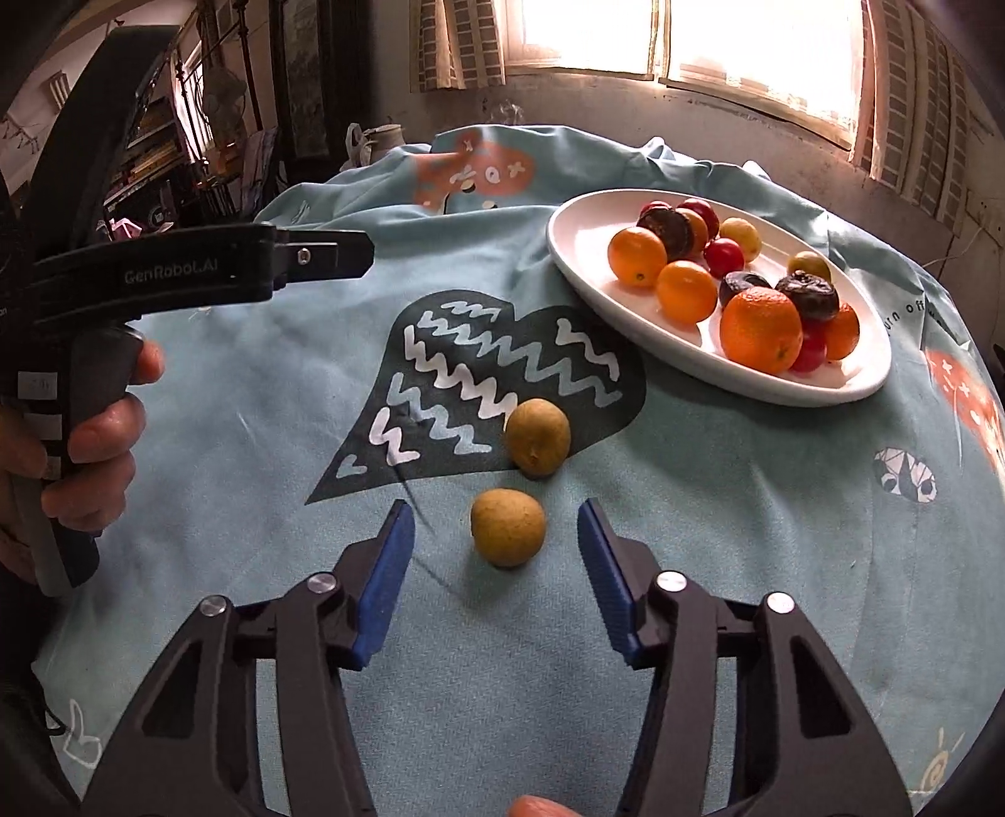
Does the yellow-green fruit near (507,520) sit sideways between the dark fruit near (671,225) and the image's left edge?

Yes

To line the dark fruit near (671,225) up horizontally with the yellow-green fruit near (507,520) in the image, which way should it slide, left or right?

Left

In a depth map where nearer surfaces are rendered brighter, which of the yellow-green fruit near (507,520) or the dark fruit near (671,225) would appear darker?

The dark fruit

